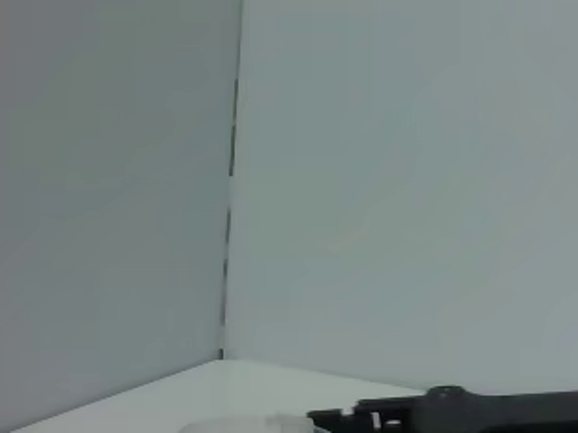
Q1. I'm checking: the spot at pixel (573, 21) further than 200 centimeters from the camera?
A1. no

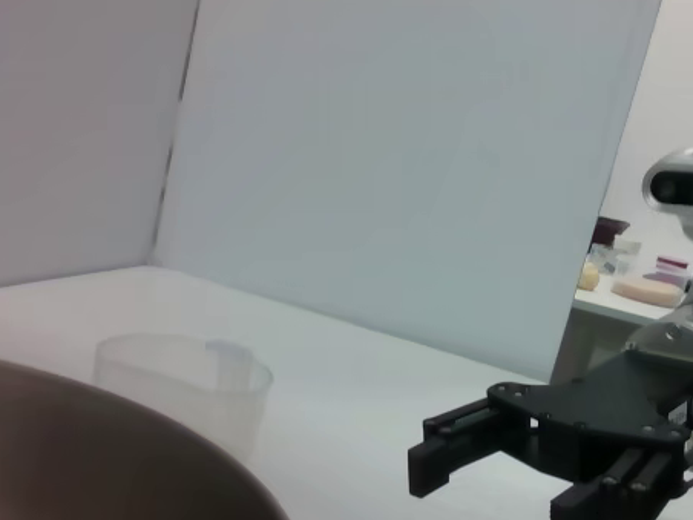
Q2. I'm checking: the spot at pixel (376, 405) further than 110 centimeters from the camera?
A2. no

